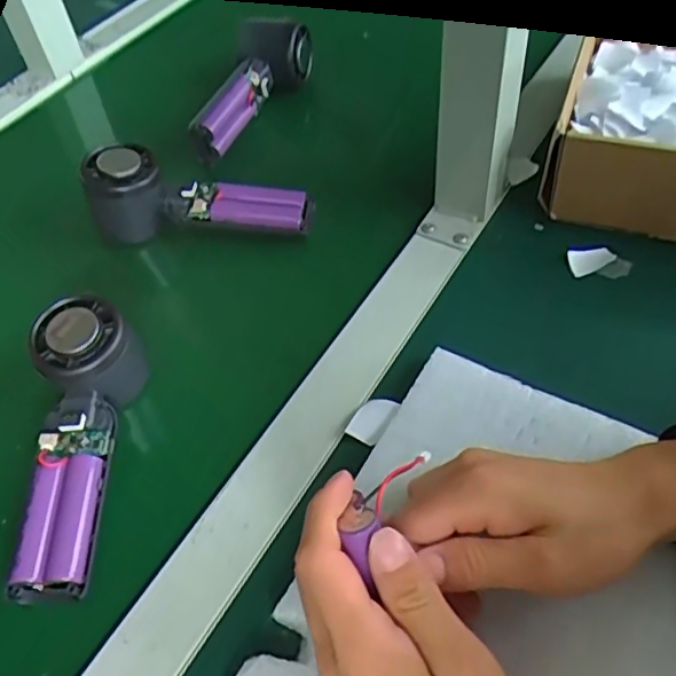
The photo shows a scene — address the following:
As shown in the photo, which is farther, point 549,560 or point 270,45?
point 270,45

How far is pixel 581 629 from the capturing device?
0.298m

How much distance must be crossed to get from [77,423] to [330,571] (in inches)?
7.41

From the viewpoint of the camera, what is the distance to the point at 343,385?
62.3 centimetres

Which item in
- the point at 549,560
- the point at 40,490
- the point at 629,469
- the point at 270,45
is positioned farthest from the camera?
the point at 270,45

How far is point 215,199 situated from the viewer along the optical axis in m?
0.482

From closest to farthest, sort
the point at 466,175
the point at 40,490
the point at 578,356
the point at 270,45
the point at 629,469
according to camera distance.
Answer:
the point at 629,469
the point at 40,490
the point at 466,175
the point at 578,356
the point at 270,45

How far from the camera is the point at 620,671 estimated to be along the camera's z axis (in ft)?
0.954

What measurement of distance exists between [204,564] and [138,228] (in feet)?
0.852

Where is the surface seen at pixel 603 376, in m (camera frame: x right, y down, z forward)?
(0.201, 0.029, 0.509)

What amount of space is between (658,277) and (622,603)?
8.67 inches

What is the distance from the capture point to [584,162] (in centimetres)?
44.9

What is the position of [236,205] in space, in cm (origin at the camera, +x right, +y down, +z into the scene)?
(-7.3, -9.5, 48.2)

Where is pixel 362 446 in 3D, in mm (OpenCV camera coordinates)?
(14, 61, 378)

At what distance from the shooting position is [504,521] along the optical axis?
273mm

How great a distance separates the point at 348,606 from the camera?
24.1cm

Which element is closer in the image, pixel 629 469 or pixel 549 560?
pixel 549 560

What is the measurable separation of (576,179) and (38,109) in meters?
0.513

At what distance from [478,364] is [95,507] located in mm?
223

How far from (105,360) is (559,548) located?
0.256 meters

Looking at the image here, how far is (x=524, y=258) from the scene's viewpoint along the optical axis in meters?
0.473

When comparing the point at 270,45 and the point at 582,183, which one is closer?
the point at 582,183

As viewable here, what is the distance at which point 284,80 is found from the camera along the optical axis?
0.588 meters
